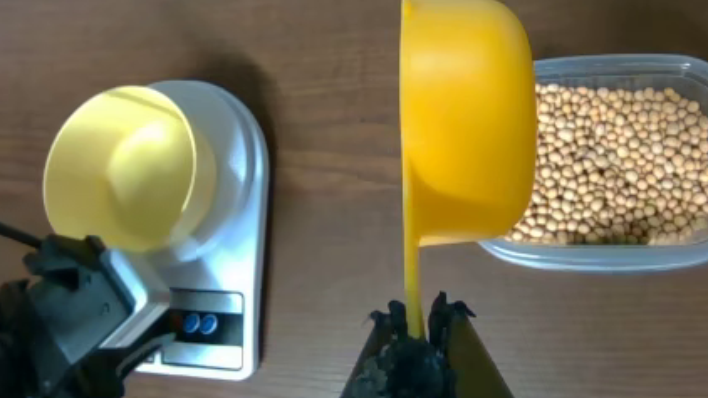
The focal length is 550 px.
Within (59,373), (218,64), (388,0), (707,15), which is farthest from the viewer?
(218,64)

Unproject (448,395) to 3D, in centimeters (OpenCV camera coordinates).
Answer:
(1.2, 2.5, 7.1)

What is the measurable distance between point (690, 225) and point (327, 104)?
26.3cm

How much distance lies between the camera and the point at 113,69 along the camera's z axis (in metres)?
0.496

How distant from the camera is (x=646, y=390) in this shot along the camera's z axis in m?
0.329

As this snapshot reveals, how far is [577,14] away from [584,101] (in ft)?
0.330

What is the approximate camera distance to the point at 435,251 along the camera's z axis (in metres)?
0.384

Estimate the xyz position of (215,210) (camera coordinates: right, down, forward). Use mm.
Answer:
(-96, 8, 394)

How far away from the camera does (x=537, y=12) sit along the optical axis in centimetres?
38.1

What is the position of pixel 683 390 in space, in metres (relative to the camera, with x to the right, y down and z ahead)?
(0.202, 0.117, 0.322)

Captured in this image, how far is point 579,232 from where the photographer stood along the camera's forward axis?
0.300 metres

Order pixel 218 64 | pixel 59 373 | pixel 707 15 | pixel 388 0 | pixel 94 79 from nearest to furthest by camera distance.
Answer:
pixel 59 373 < pixel 707 15 < pixel 388 0 < pixel 218 64 < pixel 94 79

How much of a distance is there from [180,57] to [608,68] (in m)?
0.348

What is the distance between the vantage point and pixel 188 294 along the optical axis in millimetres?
416

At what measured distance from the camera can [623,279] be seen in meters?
0.341

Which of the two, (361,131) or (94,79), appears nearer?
(361,131)

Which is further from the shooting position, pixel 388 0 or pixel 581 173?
pixel 388 0

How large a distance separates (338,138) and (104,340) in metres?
0.204

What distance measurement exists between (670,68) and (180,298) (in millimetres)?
361

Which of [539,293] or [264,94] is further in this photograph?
[264,94]

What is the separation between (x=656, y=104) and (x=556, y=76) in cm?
6.4

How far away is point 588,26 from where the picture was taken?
36.9 centimetres

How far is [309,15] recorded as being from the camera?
44.1cm
